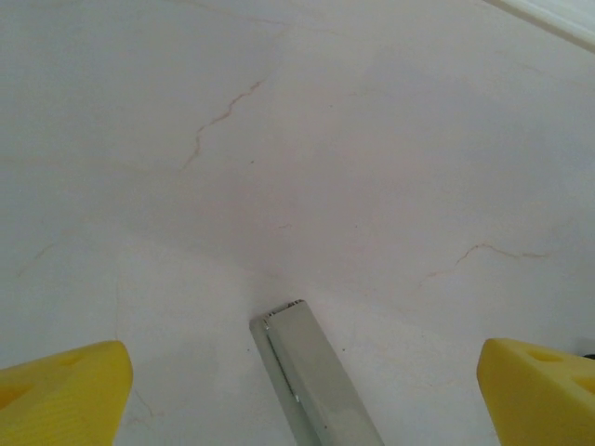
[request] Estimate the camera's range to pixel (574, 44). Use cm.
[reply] 41.6 cm.
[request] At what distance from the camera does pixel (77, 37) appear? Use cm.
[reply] 25.3 cm.
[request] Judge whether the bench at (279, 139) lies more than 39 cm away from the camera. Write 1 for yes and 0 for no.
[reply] 0
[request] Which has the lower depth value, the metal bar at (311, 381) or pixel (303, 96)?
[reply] The metal bar at (311, 381).
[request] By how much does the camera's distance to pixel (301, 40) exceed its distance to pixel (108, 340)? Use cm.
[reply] 10.7 cm.
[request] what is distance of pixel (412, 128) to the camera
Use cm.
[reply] 30.5 cm.
